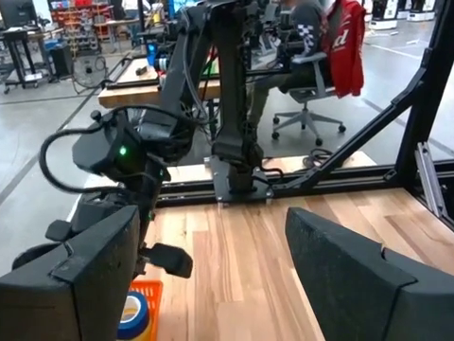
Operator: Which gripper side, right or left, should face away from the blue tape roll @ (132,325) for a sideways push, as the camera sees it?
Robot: right
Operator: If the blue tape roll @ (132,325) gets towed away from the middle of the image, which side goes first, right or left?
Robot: left
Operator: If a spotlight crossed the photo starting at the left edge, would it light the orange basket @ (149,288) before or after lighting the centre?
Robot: before
